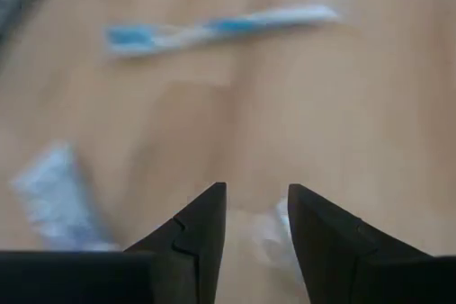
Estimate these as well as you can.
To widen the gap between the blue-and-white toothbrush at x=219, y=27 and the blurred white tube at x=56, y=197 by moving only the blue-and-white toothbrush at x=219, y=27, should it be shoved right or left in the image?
Right
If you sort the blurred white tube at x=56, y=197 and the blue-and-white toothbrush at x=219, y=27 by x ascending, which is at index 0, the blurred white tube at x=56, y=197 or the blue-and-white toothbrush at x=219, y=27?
The blurred white tube
